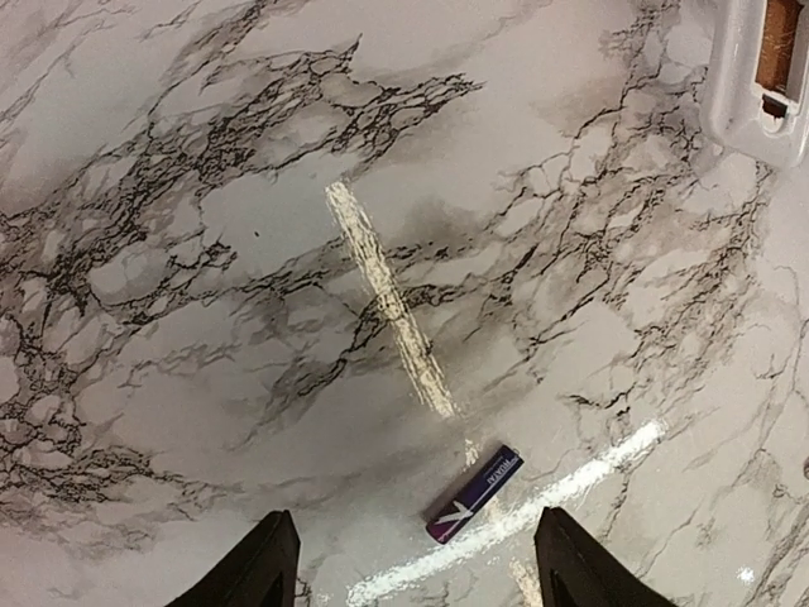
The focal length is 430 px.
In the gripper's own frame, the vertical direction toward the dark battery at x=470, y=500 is down.
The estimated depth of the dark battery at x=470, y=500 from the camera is 14.6 centimeters.
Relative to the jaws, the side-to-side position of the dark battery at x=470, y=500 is 2.0 centimeters right.
